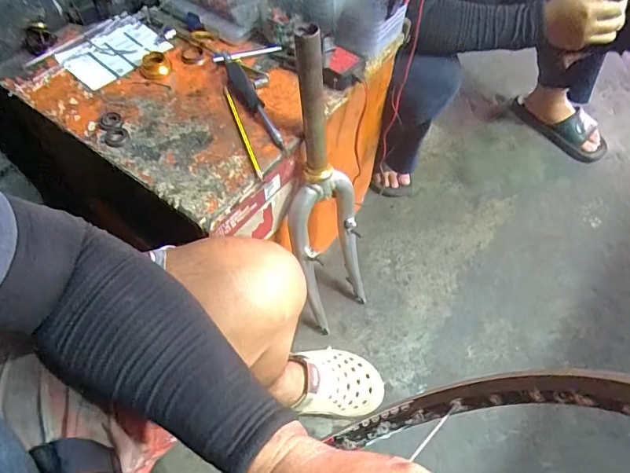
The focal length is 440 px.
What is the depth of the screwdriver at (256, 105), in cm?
60.5
